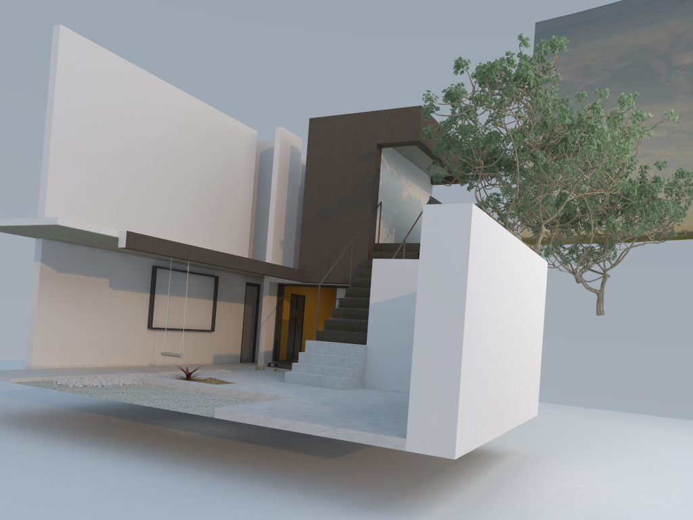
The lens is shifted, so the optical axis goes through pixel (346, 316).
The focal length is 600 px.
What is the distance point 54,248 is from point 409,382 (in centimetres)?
643

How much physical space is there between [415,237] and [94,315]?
26.0 feet

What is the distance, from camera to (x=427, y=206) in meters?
5.71

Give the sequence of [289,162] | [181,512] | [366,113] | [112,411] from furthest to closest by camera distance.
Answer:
[289,162], [366,113], [112,411], [181,512]

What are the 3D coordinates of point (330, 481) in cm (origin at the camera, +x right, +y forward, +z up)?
(-18, 683, -189)

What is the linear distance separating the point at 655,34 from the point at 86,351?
21287 millimetres

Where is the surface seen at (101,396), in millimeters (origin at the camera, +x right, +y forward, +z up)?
(-3188, 7785, -1041)

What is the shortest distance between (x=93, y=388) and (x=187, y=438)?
1.50m

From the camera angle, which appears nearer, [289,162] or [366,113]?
[366,113]

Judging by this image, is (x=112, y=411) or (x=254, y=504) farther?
(x=112, y=411)

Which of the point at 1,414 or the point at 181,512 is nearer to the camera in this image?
the point at 181,512

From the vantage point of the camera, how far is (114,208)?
36.8ft

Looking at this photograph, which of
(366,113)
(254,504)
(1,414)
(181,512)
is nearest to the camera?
(181,512)

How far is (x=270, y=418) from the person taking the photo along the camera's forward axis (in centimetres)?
642

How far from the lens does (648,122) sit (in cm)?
2089

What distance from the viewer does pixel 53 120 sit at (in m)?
10.0

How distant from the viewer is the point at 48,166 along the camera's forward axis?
1000cm

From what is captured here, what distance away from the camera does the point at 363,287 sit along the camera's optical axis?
12051 millimetres

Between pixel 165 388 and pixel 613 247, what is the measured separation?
13.8 metres

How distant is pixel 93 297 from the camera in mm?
10920

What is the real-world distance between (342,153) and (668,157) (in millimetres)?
13270

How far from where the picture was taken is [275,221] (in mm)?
14443

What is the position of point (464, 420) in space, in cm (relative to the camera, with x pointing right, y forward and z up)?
(112, 567, -99)
